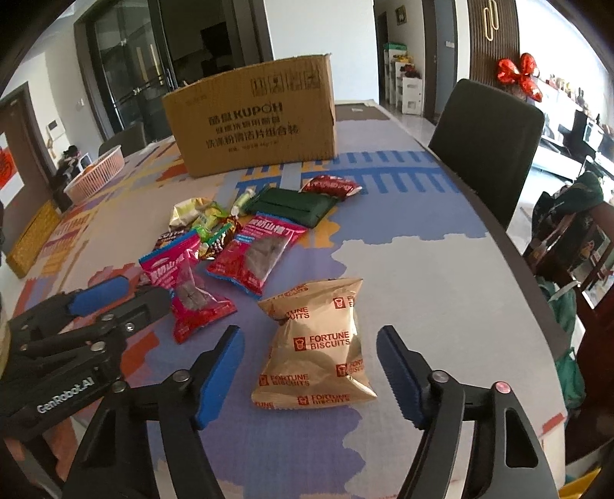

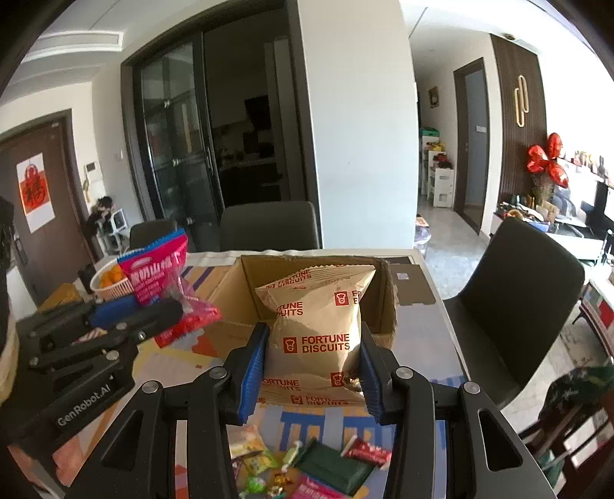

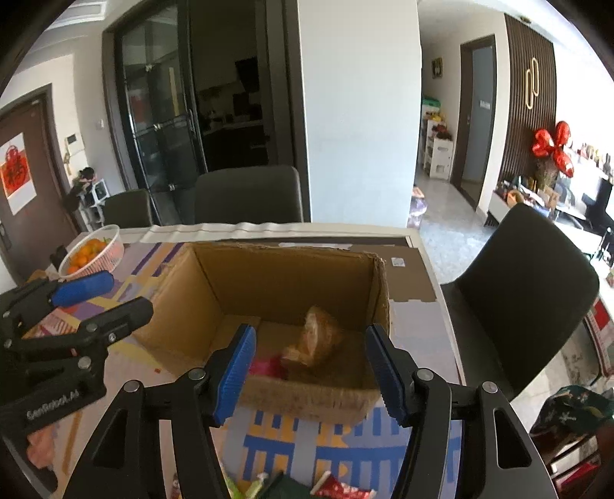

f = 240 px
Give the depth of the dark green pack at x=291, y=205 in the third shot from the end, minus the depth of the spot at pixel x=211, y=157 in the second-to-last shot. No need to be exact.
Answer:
-121 cm
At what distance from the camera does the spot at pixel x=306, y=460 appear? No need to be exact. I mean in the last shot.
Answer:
20 cm
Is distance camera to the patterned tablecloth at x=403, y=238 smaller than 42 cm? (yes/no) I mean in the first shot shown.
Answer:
yes
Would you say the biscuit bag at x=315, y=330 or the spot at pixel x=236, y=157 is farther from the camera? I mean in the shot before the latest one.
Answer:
the spot at pixel x=236, y=157
